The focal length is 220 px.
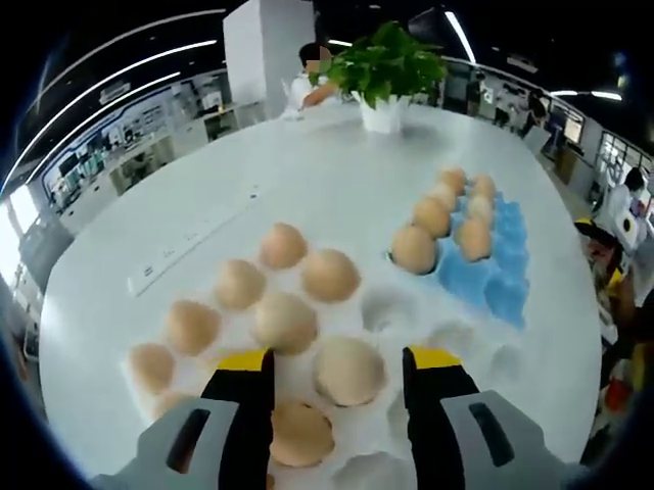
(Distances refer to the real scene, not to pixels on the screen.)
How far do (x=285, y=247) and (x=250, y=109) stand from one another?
3.28 metres

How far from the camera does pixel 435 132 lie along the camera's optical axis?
2.058 ft

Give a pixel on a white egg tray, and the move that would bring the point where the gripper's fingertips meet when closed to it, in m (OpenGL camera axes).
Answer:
[383, 306], offset (0.038, 0.010, -0.022)

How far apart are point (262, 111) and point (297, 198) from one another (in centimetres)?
294.4

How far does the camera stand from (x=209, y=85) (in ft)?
11.84

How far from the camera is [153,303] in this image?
0.607ft

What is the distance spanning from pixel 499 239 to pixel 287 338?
0.732ft

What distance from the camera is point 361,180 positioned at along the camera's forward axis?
349 mm

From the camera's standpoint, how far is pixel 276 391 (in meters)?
0.10

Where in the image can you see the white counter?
[307, 174]

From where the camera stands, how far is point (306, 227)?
265mm

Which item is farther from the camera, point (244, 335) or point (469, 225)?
point (469, 225)

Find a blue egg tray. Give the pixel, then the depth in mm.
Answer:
(498, 276), 154 mm

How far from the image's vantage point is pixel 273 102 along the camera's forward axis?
240.4 cm

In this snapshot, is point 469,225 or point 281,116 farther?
point 281,116

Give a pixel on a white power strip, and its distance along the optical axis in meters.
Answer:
[194, 240], 0.260 meters

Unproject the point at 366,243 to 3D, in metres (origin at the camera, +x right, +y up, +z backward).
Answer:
(0.036, 0.007, -0.240)

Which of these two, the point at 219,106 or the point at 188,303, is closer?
the point at 188,303

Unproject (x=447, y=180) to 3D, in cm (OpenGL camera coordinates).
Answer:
(14.9, 9.2, -24.8)

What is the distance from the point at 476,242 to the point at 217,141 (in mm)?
887

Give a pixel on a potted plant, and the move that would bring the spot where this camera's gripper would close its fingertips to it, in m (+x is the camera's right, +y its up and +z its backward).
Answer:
(386,74), offset (0.132, 0.483, -0.267)

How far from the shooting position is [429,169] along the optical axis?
382 millimetres
